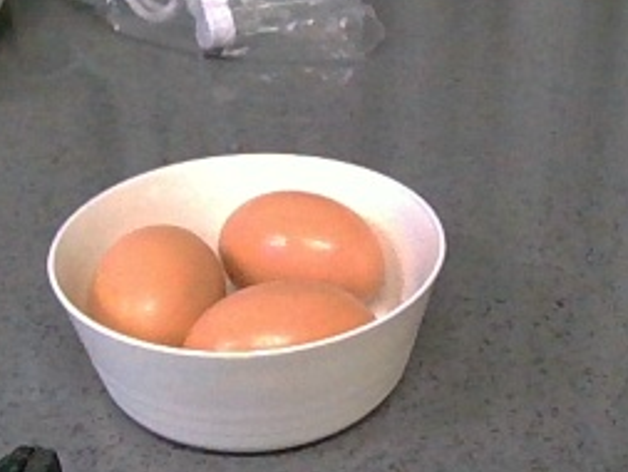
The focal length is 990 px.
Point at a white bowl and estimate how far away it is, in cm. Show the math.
Location: (291, 396)
Endpoints: (60, 303), (425, 303)
Apparent span = 425 − 60 = 365 px
True span ≈ 10.5 cm
Distance from the camera = focal length × true span ÷ apparent span = 990 × 10.5 ÷ 365 = 28.5 cm
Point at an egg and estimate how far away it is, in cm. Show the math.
Location: (279, 314)
Endpoints: (191, 329), (358, 299)
Apparent span = √((358 − 191)² + (329 − 299)²) = 170 px
True span ≈ 4.7 cm
Distance from the camera = focal length × true span ÷ apparent span = 990 × 4.7 ÷ 170 = 27.4 cm
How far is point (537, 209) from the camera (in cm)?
41.8
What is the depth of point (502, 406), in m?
0.307
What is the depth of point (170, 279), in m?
0.294
